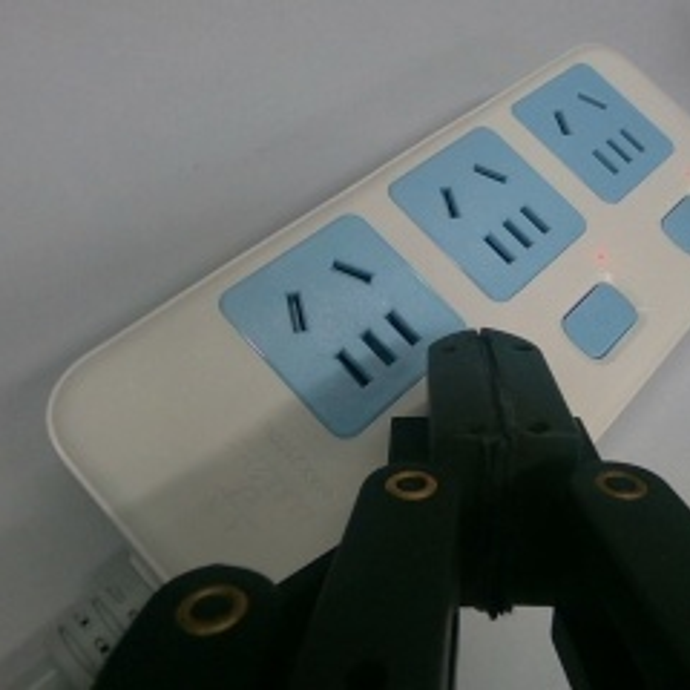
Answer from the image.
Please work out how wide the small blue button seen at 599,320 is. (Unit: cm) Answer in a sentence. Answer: The small blue button seen at 599,320 is approximately 1.1 cm in width.
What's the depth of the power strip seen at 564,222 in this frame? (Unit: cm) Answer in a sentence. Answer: Relative to the camera, the power strip seen at 564,222 sits at a depth of 13.9 cm.
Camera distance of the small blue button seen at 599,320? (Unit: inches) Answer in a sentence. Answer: The camera is separated from the small blue button seen at 599,320 by 5.2 in.
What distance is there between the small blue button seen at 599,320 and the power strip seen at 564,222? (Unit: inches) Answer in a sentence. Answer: distance from the small blue button seen at 599,320 to the power strip seen at 564,222 is roughly 0.9 in
